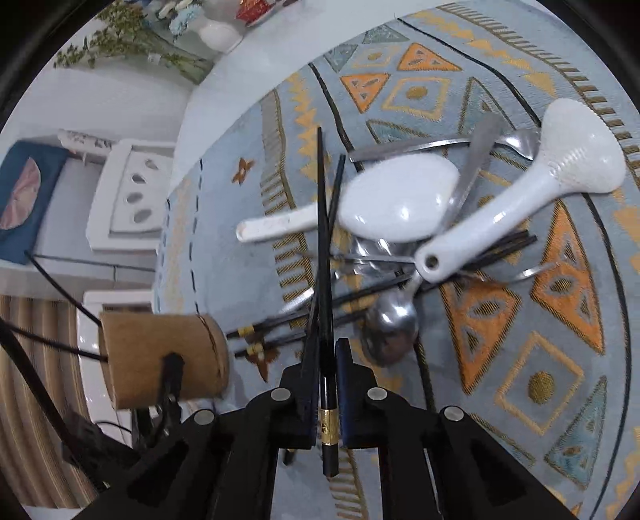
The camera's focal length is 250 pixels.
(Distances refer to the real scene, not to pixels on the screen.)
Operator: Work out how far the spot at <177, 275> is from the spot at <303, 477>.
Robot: 30.1 cm
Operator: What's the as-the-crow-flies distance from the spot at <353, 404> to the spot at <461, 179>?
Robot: 12.0 cm
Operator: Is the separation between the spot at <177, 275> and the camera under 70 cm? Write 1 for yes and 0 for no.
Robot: 1
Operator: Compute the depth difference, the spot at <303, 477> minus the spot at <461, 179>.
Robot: 5.6 cm
